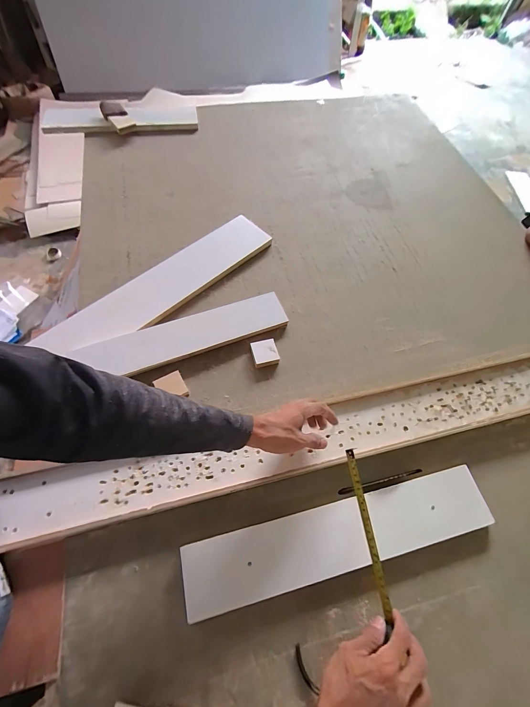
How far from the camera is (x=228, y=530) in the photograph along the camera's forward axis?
18.38 inches

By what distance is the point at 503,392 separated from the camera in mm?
585

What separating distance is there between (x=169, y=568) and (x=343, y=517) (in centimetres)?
27.9

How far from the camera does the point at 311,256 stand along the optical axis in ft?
2.452

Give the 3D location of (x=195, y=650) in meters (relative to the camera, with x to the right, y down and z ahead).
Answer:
(-0.097, 0.416, 0.412)

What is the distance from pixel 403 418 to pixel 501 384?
0.738 feet

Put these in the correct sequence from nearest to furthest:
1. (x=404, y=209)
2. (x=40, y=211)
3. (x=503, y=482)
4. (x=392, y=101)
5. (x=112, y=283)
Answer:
(x=503, y=482) < (x=112, y=283) < (x=404, y=209) < (x=392, y=101) < (x=40, y=211)

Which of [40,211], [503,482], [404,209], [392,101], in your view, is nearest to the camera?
[503,482]

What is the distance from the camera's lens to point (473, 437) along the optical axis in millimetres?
560

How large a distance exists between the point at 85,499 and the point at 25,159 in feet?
8.003

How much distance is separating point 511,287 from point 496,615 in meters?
0.680

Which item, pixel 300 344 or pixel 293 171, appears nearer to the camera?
pixel 300 344

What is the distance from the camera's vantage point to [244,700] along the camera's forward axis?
1.275ft

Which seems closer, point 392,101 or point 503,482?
point 503,482

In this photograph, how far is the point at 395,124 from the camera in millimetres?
1015

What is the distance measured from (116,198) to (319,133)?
0.665 meters

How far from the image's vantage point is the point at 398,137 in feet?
3.226

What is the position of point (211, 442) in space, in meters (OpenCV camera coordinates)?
(-0.073, 0.120, 0.399)

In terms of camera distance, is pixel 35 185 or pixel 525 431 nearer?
pixel 525 431

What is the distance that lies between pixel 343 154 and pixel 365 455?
898 millimetres

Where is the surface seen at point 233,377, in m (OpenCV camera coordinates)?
(-0.064, 0.049, 0.597)

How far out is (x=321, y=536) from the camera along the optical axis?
46.0 cm

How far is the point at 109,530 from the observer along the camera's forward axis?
1.549 ft
